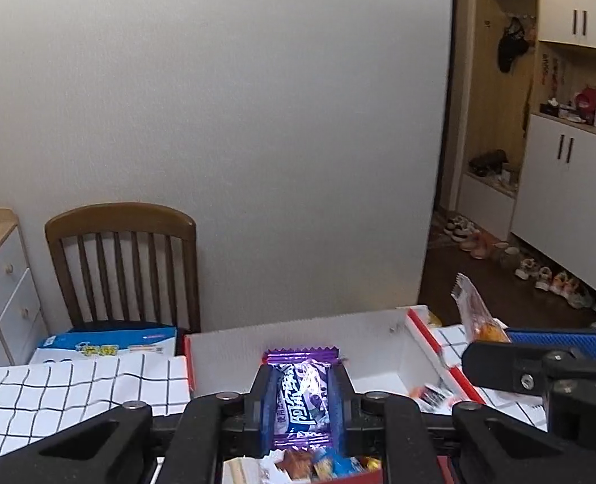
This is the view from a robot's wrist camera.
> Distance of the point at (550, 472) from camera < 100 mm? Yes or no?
Yes
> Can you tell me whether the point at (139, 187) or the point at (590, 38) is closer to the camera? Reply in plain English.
The nearer one is the point at (139, 187).
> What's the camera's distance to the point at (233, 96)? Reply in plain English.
1053 mm.
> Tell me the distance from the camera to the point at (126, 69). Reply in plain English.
Around 945 mm.
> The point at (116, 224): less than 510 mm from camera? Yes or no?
No
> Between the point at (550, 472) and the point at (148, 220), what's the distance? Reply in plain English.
Roughly 1084 mm.
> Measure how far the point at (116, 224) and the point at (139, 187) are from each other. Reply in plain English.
roughly 115 mm
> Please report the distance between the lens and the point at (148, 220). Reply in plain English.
Roughly 1048 mm from the viewpoint.
